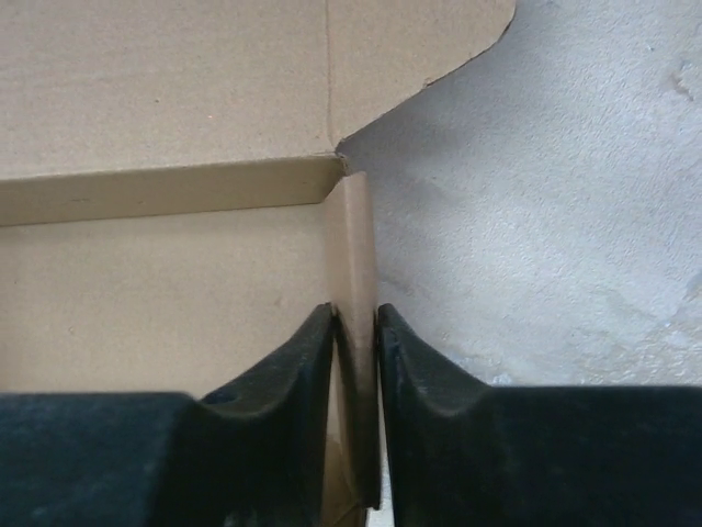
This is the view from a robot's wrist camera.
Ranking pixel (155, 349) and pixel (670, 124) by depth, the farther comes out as pixel (155, 349).
